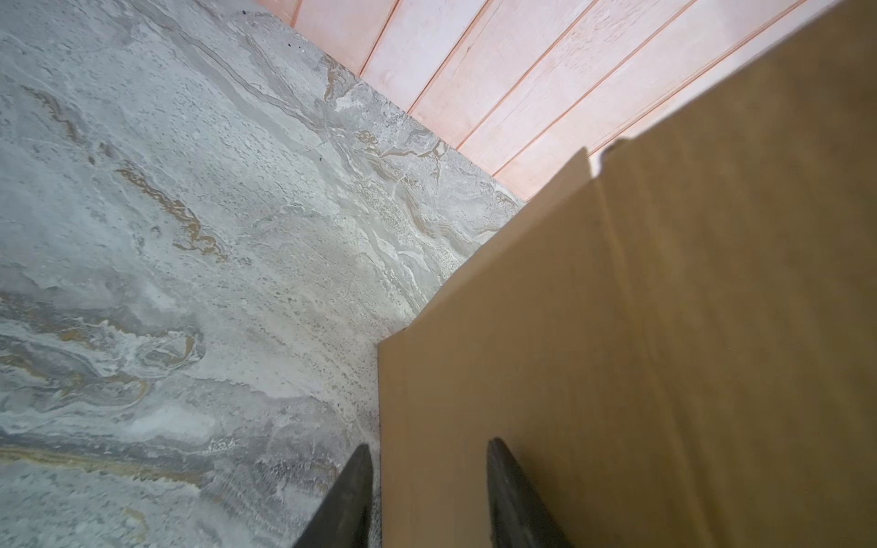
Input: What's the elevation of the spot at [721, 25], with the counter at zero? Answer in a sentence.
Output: Its height is 24.7 centimeters.
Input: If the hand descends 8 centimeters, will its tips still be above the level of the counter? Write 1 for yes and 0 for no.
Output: 1
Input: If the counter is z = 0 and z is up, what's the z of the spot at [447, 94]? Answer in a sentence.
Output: It's 4.1 centimeters up.
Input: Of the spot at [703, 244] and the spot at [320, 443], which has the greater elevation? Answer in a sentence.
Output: It's the spot at [703, 244].
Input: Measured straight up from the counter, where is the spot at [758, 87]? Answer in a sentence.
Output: Its height is 22.5 centimeters.
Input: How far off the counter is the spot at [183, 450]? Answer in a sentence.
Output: It's 0.0 centimeters up.
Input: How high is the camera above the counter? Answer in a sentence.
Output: It's 21.9 centimeters up.
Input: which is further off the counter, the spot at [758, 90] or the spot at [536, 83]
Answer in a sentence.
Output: It's the spot at [758, 90].
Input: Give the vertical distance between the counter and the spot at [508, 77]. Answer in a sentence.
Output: It's 9.5 centimeters up.
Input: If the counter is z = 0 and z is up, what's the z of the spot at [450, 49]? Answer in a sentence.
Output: It's 7.6 centimeters up.
